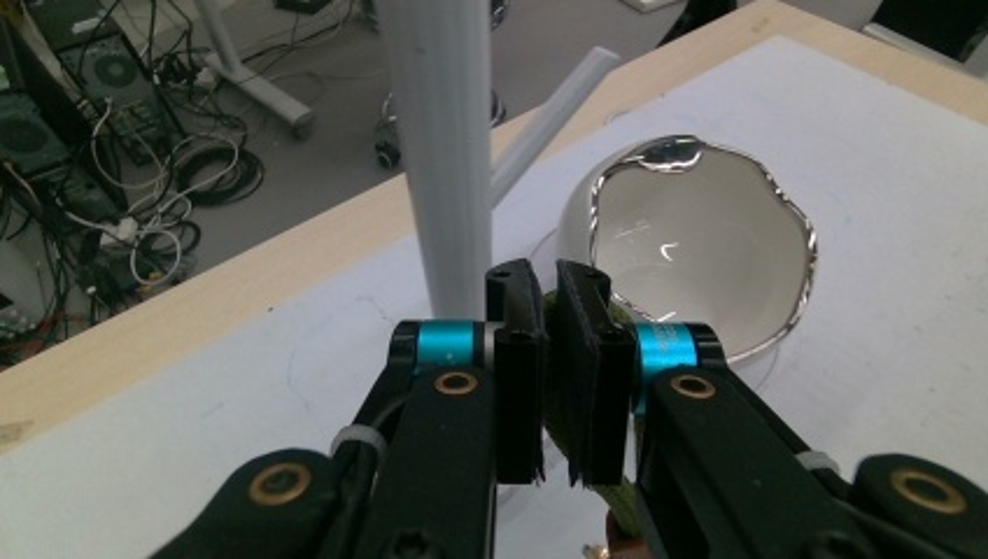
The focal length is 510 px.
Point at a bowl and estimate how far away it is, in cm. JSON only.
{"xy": [683, 222], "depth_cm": 30.4}
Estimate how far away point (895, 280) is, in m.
0.354
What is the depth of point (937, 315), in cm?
33.6
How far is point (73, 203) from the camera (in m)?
1.200
